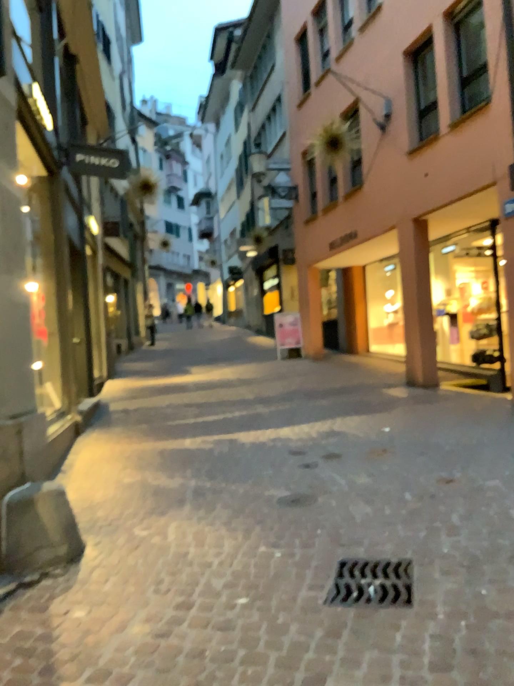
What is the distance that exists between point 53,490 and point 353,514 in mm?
1790

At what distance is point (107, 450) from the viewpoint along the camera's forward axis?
4.90 m

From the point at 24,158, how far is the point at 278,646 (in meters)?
3.33

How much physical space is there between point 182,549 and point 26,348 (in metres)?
1.48

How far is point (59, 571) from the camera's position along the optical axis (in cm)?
304

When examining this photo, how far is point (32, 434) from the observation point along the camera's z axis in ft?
11.2

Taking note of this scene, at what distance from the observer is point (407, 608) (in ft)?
8.04

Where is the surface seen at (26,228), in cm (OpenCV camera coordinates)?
(-144, -67, 363)

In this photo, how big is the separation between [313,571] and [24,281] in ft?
7.67

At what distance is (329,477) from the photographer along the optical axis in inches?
171

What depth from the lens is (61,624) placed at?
2467 mm

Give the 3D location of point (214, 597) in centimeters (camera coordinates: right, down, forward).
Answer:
(-19, 119, 263)

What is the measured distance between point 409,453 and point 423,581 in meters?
2.32

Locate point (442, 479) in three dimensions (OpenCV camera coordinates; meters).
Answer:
(1.32, 1.03, 4.12)

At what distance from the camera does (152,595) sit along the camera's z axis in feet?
8.77

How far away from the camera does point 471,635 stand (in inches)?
86.7

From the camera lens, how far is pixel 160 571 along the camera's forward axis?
2.91 metres
